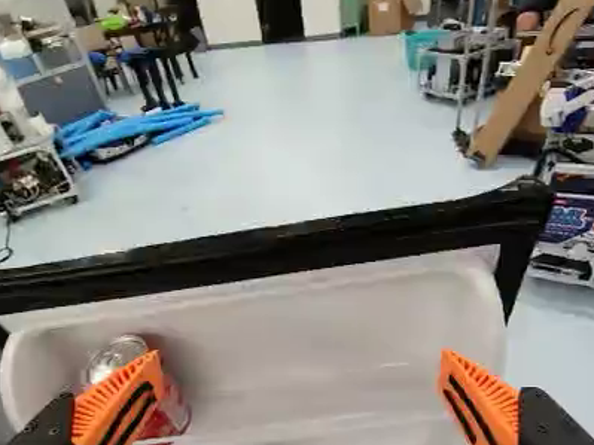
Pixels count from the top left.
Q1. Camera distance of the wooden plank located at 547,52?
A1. 172.3 centimeters

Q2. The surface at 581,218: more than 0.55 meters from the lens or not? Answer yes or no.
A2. Yes

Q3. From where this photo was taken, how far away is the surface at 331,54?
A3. 548.2 centimeters

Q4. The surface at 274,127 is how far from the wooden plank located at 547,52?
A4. 191.5 centimeters

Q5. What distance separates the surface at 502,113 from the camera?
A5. 189.8 centimeters

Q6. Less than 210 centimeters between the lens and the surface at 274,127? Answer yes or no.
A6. No

